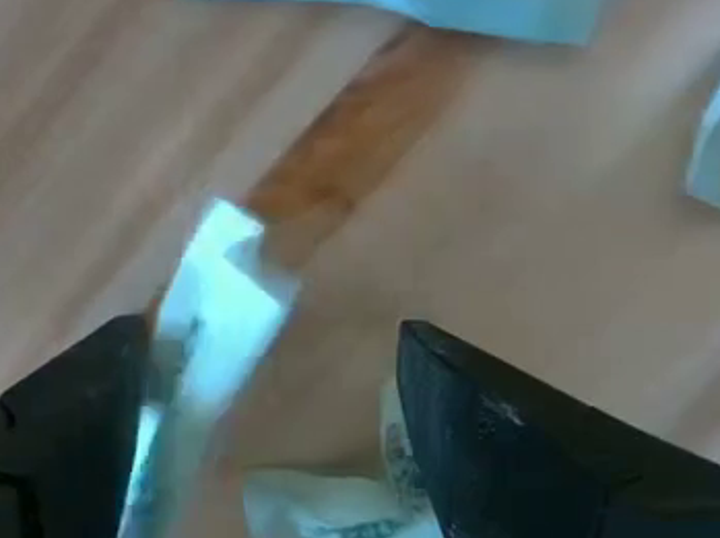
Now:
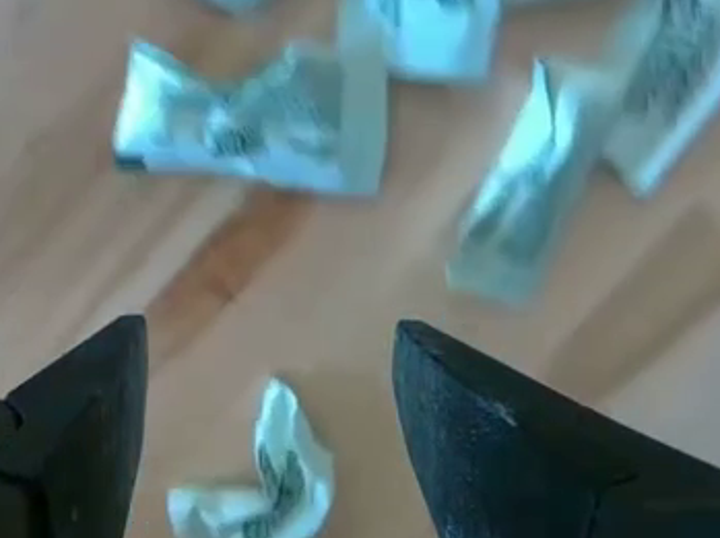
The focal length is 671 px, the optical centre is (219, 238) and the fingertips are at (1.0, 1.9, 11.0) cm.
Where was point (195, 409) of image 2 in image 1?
[290, 371]
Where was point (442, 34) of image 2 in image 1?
out of view
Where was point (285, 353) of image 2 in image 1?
[428, 289]
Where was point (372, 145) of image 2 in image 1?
out of view
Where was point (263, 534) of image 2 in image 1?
[371, 535]
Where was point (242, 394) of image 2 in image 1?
[360, 350]
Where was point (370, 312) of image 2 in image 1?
[556, 227]
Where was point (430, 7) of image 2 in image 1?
out of view
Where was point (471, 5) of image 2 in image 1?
out of view
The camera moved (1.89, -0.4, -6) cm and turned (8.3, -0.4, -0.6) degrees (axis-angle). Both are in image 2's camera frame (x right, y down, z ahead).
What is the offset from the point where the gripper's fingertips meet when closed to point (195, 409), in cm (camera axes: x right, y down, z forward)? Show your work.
In image 1: (290, 371)
Lens distortion: small
Corrected for the turn = (290, 371) rotated by (-8.3, 0.4, 0.6) degrees = (296, 477)
Shift in x = 296 - 195 = 101 px
Pixels from centre = 296 - 219 = 77 px
Depth = (focal length * move right - pixels from centre * move ahead) / shift = (671 * 1.89 - 77 * (-6)) / 101 = (1268.19 - (-462)) / 101 = 1730.19 / 101 = 17.1 cm
Right of the camera = (x - centre x) * depth / focal length = (195 - 219) * 17.1 / 671 = -0.6 cm
Down from the camera = (y - centre y) * depth / focal length = (409 - 238) * 17.1 / 671 = 4.4 cm
Offset = (right, down, depth) - fingertips = (-0.6, 4.4, 17.1) - (1.0, 1.9, 11.0) = (-1.6, 2.5, 6.1) cm
Between the fingers? no
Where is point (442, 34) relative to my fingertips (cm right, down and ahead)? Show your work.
In image 1: out of view, so can't triangulate
Depth ≈ 14.9 cm
Right of the camera = (x - centre x) * depth / focal length = (442 - 219) * 14.9 / 671 = 5.0 cm
Down from the camera = (y - centre y) * depth / focal length = (34 - 238) * 14.9 / 671 = -4.5 cm
Offset = (right, down, depth) - fingertips = (5.0, -4.5, 14.9) - (1.0, 1.9, 11.0) = (4.0, -6.4, 3.9) cm
Between the fingers? no
